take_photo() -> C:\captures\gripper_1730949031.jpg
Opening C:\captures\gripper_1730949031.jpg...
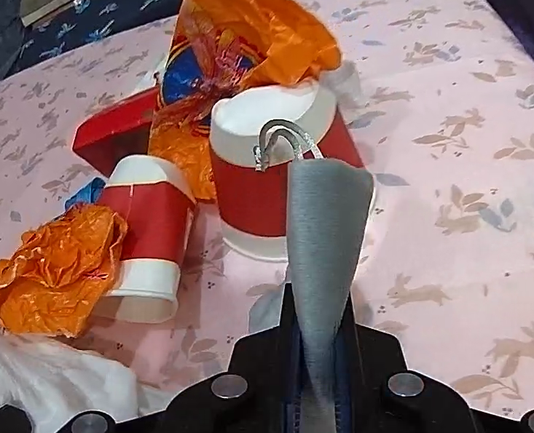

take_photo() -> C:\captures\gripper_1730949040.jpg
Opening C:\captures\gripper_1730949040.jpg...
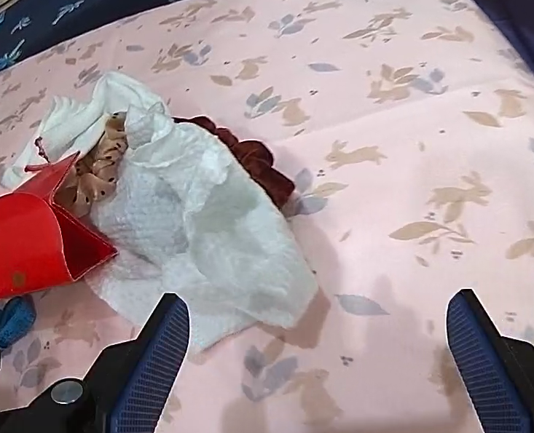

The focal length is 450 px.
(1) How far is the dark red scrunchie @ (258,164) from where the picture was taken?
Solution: about 20.0 cm
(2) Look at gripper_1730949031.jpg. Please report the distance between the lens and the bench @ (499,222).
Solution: about 21.9 cm
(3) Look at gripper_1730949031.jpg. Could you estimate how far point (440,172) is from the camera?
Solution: about 25.1 cm
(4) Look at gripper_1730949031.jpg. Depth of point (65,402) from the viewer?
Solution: about 15.6 cm
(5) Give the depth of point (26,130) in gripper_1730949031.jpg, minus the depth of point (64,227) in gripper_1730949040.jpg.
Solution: 24.4 cm
